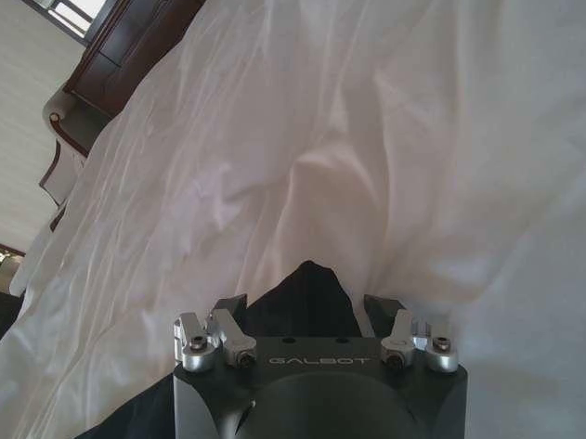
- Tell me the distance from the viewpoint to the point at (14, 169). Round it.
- about 3.28 m
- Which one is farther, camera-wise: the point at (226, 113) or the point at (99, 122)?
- the point at (99, 122)
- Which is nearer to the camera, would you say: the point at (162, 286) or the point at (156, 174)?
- the point at (162, 286)
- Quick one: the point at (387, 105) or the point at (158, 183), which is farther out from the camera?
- the point at (158, 183)
